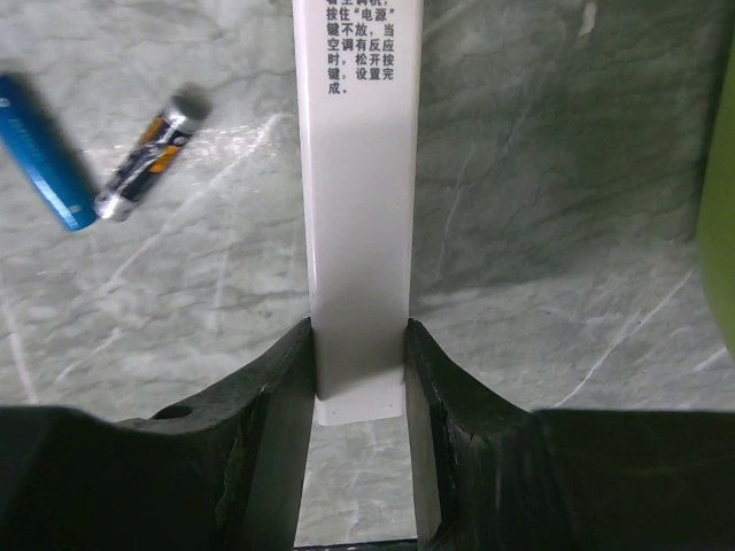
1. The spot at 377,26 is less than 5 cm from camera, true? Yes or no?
no
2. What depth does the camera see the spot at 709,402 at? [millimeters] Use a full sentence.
The depth of the spot at 709,402 is 206 mm.
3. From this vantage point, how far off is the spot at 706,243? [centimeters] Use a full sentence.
In this image, the depth of the spot at 706,243 is roughly 13.8 cm.
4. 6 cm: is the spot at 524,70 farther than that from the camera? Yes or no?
yes
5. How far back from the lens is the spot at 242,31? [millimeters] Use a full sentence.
The distance from the camera to the spot at 242,31 is 113 mm.
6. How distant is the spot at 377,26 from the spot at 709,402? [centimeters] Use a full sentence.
The 3D distance between the spot at 709,402 and the spot at 377,26 comes to 22.0 cm.
